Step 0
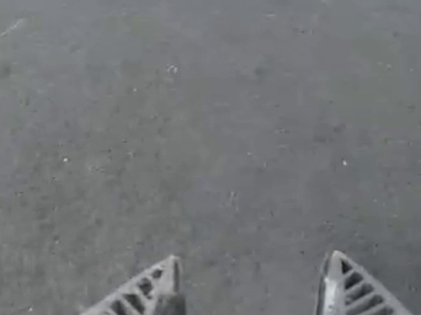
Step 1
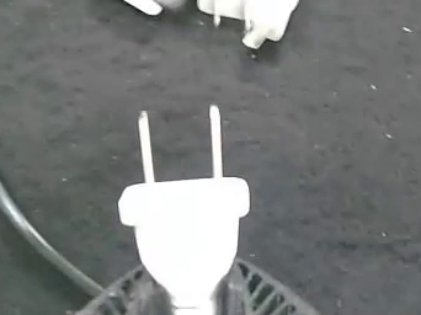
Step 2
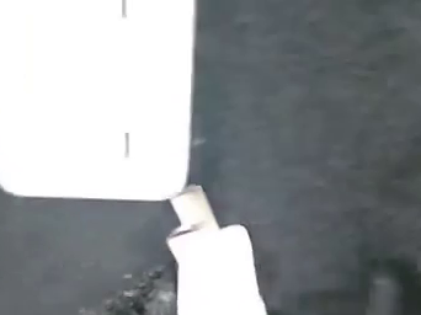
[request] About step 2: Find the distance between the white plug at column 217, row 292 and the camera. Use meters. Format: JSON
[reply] {"value_m": 0.110}
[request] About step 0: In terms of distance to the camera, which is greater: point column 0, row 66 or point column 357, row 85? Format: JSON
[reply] {"value": "point column 0, row 66"}
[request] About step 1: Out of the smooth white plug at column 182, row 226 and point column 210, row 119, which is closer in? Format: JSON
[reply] {"value": "smooth white plug at column 182, row 226"}
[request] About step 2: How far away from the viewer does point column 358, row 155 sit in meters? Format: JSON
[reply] {"value_m": 0.109}
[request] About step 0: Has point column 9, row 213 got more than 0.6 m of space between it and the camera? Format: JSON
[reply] {"value": false}
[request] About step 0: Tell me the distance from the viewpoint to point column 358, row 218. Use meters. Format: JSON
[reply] {"value_m": 0.212}
